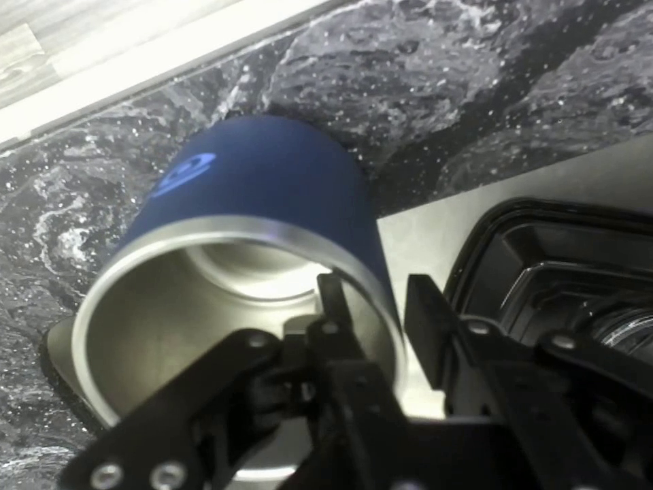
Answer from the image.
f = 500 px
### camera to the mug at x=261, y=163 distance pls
15.0 cm.

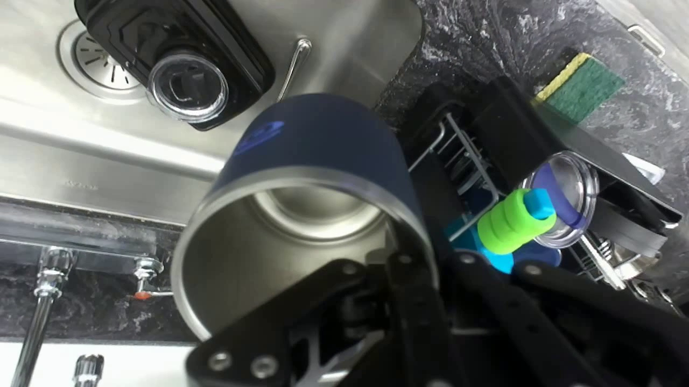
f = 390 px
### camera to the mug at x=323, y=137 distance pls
14.3 cm.

